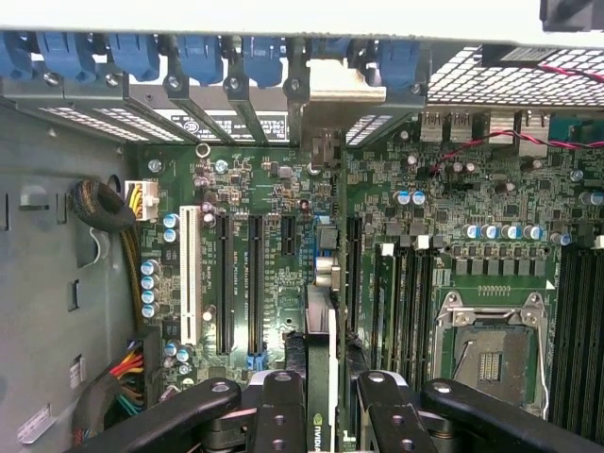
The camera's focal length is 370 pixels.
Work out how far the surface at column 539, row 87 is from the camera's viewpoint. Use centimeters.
16.8
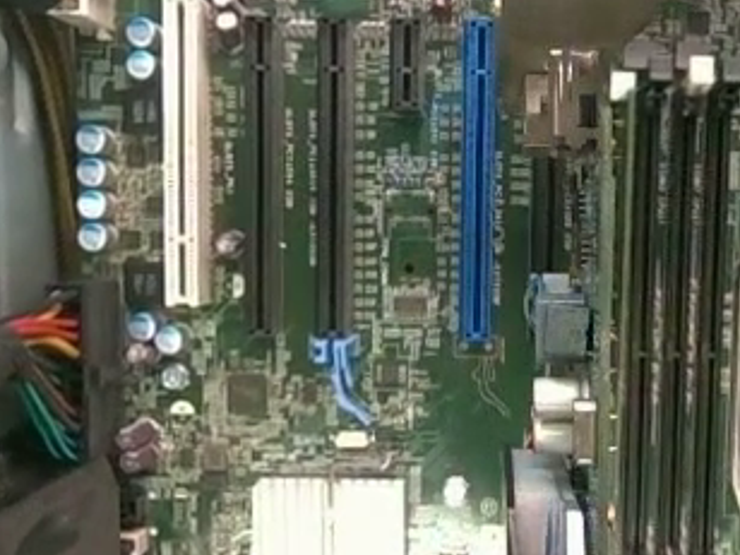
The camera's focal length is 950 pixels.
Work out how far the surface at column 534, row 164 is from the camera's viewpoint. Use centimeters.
26.9
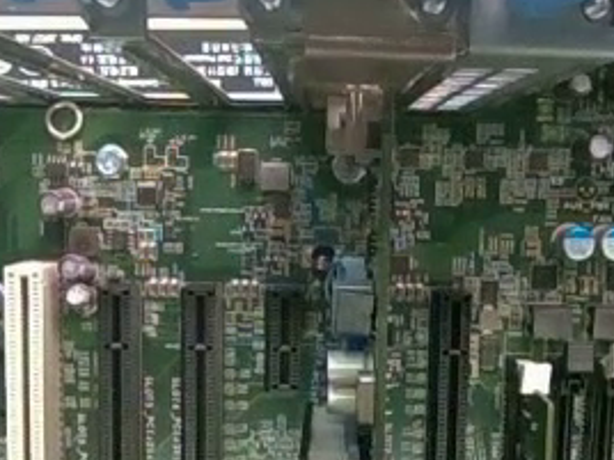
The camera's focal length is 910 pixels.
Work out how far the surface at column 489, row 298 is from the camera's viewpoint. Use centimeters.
22.3
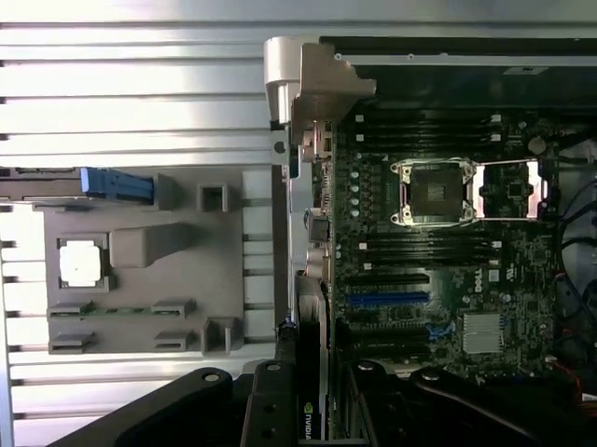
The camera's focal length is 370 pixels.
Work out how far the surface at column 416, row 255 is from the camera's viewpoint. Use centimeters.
40.4
